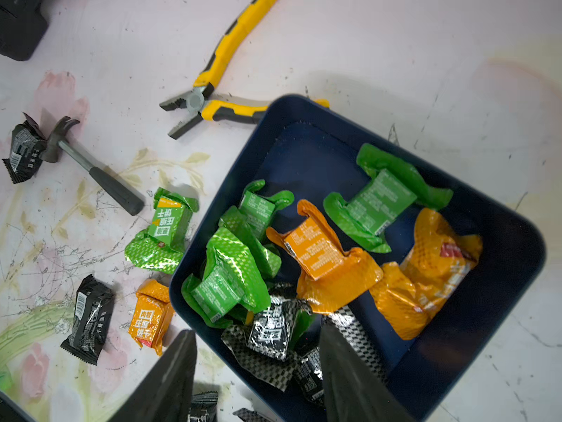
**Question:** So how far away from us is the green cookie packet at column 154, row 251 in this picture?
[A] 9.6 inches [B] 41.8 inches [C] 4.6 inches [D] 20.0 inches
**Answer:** A

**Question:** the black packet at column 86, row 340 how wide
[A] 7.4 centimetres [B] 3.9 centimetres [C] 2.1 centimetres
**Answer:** B

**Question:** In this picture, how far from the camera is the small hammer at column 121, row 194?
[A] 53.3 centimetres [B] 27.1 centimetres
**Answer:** B

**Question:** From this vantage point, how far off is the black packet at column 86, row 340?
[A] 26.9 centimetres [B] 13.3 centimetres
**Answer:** A

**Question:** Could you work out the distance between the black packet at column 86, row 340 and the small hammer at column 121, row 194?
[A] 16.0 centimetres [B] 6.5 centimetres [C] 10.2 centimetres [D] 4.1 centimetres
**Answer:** A

